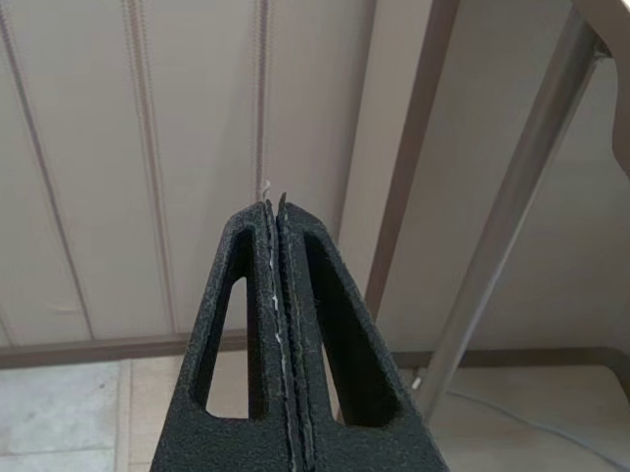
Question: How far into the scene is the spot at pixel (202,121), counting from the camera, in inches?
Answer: 27.7 inches

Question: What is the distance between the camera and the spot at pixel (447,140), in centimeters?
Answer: 70.7 centimeters

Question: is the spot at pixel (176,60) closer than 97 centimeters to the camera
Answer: Yes

